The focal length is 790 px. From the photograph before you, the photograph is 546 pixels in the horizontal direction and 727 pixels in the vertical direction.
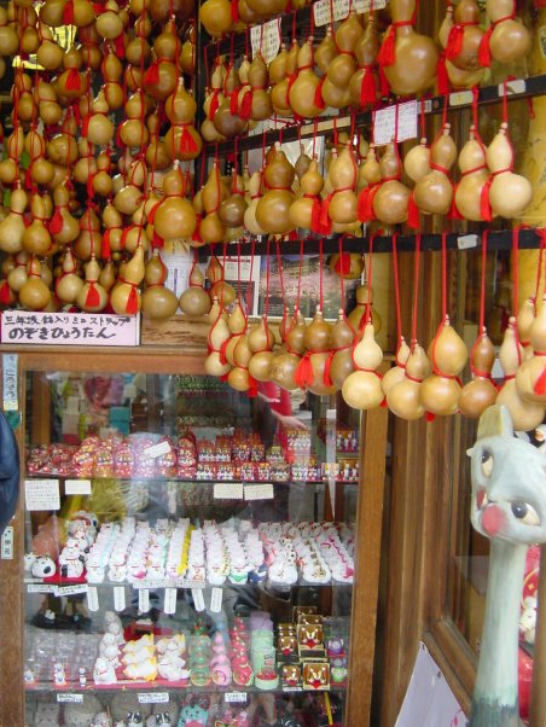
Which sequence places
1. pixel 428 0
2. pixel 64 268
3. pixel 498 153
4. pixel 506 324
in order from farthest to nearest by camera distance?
pixel 64 268
pixel 428 0
pixel 506 324
pixel 498 153

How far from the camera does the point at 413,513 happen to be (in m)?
2.24

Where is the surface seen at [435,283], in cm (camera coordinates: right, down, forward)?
(42, -21, 201)

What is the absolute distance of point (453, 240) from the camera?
4.83ft

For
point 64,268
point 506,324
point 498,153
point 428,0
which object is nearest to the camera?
point 498,153

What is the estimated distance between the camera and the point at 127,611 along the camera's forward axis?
2.60 m

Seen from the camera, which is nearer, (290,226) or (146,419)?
(290,226)

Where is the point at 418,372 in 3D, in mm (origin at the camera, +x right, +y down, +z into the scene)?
(271, 17, 1463)

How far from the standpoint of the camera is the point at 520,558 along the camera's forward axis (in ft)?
3.96

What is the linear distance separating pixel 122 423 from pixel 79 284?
497 mm

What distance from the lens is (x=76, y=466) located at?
2.51 meters

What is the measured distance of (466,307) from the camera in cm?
185

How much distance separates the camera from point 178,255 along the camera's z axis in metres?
2.34

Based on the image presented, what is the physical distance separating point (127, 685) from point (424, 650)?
971mm

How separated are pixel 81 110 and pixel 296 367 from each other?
1163mm

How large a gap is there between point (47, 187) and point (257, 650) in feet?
5.28

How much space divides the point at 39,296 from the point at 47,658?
1.17 meters

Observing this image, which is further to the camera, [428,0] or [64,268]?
[64,268]

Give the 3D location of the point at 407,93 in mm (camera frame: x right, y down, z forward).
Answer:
(262, -526, 1527)

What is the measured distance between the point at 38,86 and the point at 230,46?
646 mm

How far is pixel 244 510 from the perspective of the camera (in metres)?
2.61

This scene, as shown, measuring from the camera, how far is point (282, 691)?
2.48 metres

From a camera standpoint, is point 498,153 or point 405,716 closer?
point 498,153
